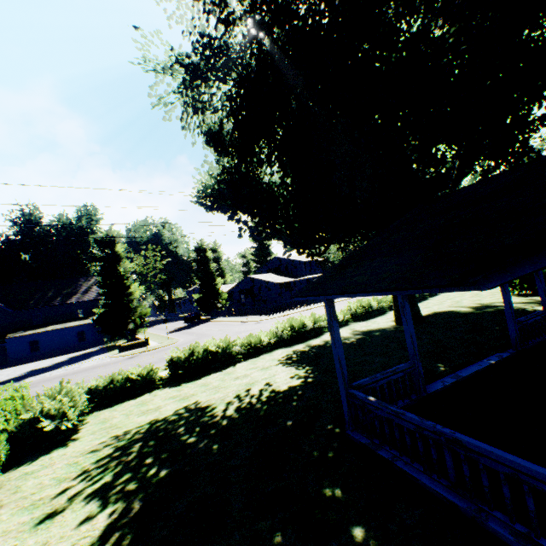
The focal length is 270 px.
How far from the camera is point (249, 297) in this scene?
167 feet

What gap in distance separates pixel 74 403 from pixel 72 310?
38.9m

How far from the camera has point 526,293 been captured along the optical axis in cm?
2062

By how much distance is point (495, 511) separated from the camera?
3881 mm

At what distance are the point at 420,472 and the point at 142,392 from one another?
1239 cm

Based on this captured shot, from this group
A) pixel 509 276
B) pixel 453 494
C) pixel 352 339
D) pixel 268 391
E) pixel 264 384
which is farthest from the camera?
pixel 352 339

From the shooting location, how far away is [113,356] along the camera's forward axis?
1019 inches

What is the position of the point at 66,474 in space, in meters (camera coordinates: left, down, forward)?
(5.47, 5.34, 7.22)

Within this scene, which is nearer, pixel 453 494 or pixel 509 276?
pixel 509 276

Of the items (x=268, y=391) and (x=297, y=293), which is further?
(x=268, y=391)

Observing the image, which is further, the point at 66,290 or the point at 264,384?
the point at 66,290

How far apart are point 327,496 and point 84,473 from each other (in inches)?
253

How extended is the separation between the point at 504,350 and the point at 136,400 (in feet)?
50.0

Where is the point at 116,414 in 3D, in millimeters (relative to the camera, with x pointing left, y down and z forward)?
(6285, 5669, 10961)

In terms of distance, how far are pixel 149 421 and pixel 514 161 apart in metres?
25.9

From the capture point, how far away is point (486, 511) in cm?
392

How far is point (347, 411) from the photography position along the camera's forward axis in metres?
6.59

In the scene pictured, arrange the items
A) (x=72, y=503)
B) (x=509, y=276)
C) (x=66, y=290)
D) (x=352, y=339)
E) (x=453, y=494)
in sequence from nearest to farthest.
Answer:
1. (x=509, y=276)
2. (x=453, y=494)
3. (x=72, y=503)
4. (x=352, y=339)
5. (x=66, y=290)

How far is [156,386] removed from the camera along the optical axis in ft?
45.1

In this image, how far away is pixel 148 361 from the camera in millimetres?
20797

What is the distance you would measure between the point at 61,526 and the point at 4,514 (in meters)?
1.93

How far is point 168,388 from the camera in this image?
13.1 meters

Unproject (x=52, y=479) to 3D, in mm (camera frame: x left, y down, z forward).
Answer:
(5734, 5379, 7098)
